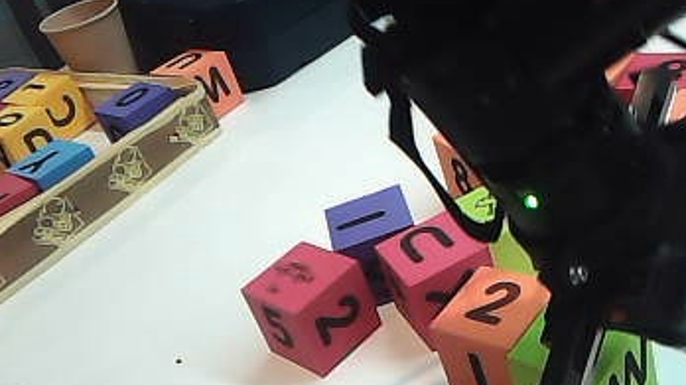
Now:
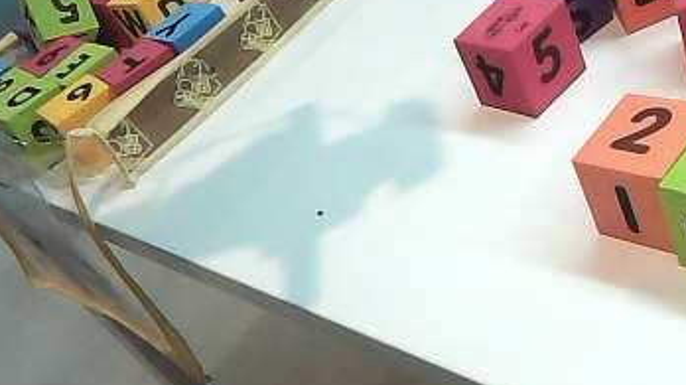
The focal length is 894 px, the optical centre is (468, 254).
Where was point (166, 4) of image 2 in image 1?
[32, 139]
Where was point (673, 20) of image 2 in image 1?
hidden
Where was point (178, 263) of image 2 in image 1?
out of view
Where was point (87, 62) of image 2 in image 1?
out of view
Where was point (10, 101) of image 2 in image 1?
out of view
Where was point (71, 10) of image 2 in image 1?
out of view
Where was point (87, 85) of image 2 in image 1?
out of view
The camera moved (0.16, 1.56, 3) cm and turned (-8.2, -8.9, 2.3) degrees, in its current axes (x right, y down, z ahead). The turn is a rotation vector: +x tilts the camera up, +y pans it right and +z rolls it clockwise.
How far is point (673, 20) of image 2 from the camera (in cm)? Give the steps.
In image 1: hidden, so can't triangulate
Depth ≈ 55.6 cm
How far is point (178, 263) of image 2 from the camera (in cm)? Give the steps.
In image 1: out of view, so can't triangulate
Depth ≈ 59.0 cm
